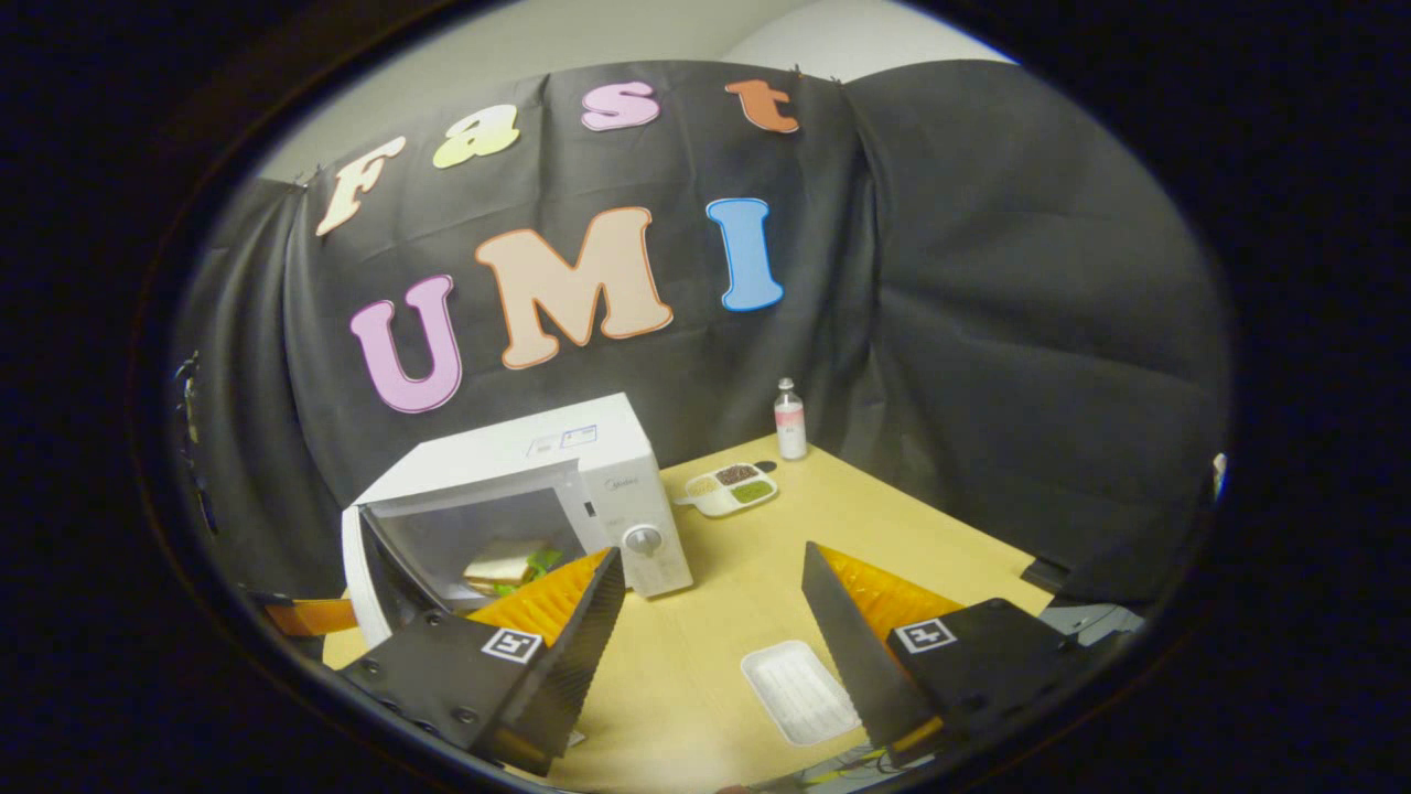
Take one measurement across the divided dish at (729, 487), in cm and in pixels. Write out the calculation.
Physical size ~ 17.6 cm
Opposite edges: (684, 504), (767, 477)
Apparent size = sqrt((767 - 684)**2 + (504 - 477)**2) = 87 px
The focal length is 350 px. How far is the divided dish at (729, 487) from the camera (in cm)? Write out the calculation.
Distance = focal length * physical size / apparent size = 350 * 17.6 / 87 = 70.8 cm
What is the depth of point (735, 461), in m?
0.79
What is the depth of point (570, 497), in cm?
37.5
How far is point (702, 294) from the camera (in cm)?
72.6
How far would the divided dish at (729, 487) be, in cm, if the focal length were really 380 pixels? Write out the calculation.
Distance = focal length * physical size / apparent size = 380 * 17.6 / 87 = 76.9 cm
